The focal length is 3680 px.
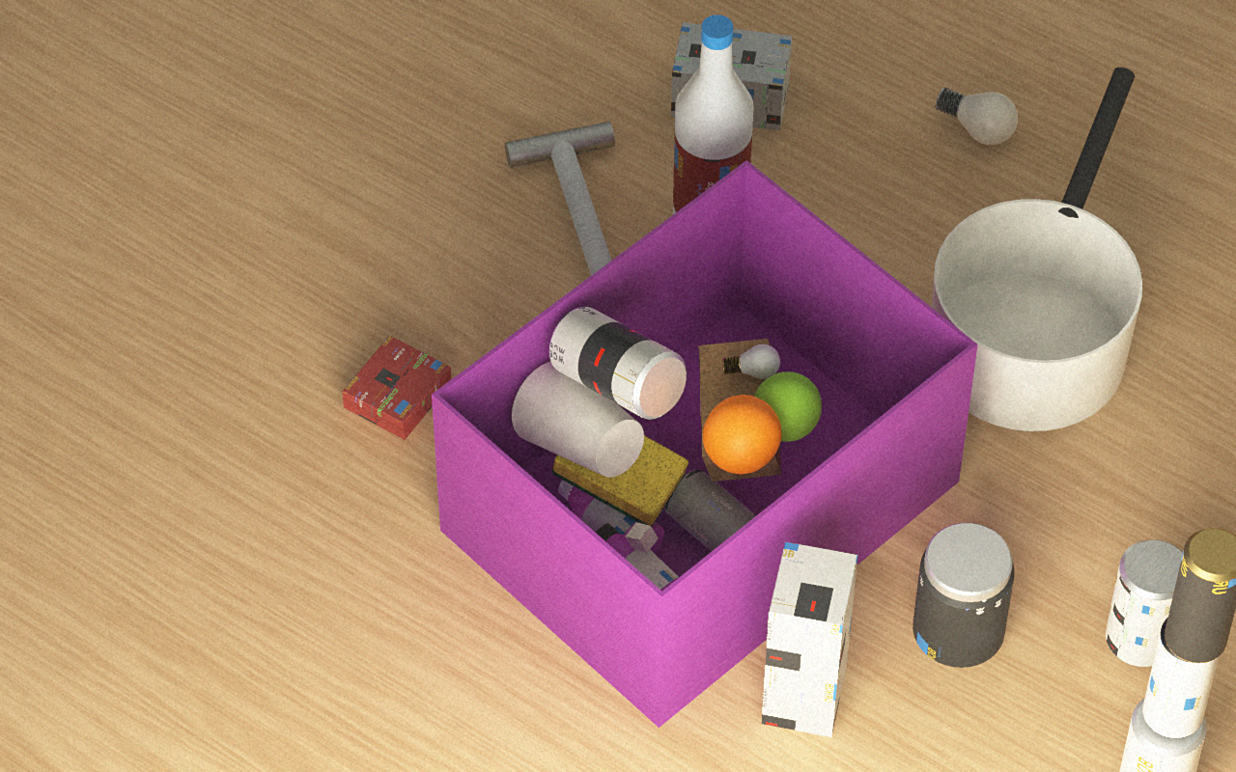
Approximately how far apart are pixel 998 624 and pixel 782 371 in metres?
0.38

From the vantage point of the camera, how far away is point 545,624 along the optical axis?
11.263 ft

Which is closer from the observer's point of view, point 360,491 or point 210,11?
point 360,491

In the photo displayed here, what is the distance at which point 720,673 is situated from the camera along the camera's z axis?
339.4 cm

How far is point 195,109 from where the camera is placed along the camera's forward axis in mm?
3806

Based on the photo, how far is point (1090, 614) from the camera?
344.2cm

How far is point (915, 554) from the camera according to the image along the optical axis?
137.08 inches

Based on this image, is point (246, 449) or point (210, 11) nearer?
point (246, 449)

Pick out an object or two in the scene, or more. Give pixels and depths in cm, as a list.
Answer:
- can [1176, 692]: 315.7 cm
- bulb [754, 362]: 341.9 cm

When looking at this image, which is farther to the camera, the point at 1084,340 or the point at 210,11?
the point at 210,11

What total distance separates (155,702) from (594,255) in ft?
2.12

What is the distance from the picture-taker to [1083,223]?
141.42 inches

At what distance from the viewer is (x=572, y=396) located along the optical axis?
3.38 metres

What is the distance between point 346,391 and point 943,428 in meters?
0.58

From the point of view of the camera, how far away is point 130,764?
10.969ft

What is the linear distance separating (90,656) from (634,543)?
0.52 m

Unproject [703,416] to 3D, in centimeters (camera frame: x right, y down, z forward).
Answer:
(8.0, 2.8, 343.8)

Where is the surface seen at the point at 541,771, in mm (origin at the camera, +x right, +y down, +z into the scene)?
(-70, 351, 3340)
